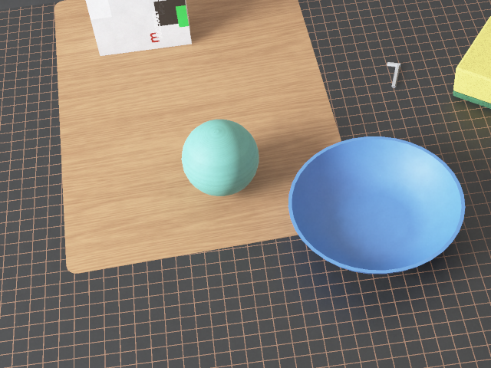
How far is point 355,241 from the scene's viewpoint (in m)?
0.815

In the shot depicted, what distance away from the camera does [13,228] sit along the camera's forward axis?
0.858m

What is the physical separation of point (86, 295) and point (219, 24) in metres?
0.353

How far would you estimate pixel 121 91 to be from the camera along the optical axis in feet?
3.153

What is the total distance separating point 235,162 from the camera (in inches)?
32.15

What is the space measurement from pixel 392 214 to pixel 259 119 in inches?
6.70

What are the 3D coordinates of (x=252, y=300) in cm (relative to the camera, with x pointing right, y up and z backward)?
(0.6, -9.6, -79.0)

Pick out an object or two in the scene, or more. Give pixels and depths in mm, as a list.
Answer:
- hex key (396, 72): 944 mm
- bowl (376, 205): 839 mm

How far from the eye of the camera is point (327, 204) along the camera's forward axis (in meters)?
0.840

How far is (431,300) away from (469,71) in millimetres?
237

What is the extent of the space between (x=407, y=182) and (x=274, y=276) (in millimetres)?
149

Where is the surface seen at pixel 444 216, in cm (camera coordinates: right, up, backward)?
(16.9, -2.8, -80.9)

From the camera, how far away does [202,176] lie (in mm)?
822

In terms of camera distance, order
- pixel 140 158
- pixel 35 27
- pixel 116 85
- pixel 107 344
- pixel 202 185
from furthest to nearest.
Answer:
pixel 35 27 > pixel 116 85 > pixel 140 158 > pixel 202 185 > pixel 107 344

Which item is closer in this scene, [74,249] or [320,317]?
[320,317]

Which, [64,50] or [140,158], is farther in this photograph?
[64,50]

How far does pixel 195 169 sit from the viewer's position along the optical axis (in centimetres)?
82.3

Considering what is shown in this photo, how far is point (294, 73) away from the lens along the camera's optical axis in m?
0.958
